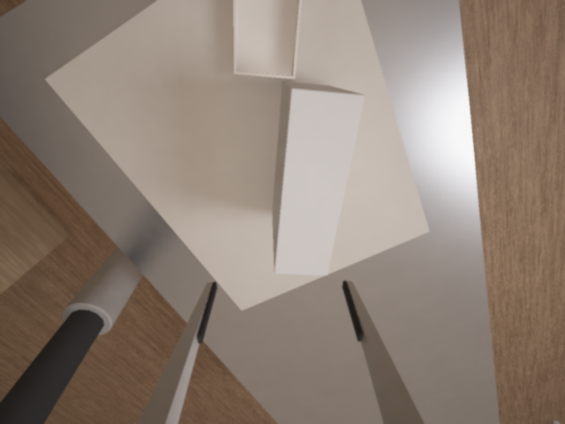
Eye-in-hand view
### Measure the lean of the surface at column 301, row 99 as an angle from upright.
90°

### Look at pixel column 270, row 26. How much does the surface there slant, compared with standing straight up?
90°

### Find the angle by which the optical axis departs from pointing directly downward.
28°

